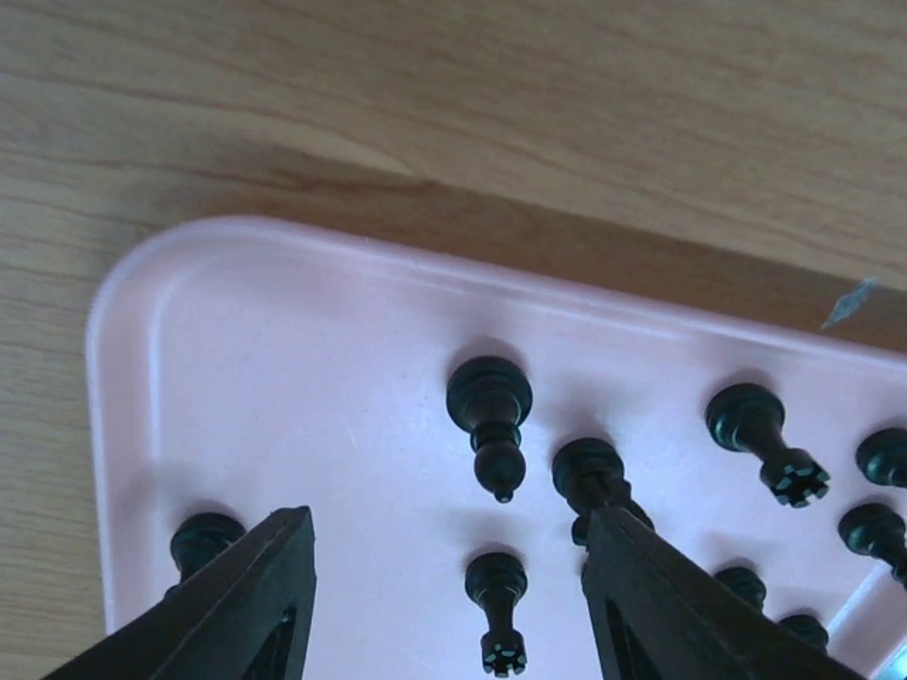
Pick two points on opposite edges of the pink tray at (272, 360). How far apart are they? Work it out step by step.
Real size ≈ 18.3 cm
Edges: (94, 448), (853, 448)
Size in the image = 853 - 94 = 759 px
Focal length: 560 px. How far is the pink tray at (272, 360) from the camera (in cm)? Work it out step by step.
Distance from the camera = focal length × real size / size in the image = 560 × 18.3 / 759 = 13.5 cm
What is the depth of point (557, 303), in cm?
12.0
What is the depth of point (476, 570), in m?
0.153
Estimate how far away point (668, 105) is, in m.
0.105
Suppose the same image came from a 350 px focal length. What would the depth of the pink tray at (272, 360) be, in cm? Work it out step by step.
Distance from the camera = focal length × real size / size in the image = 350 × 18.3 / 759 = 8.4 cm
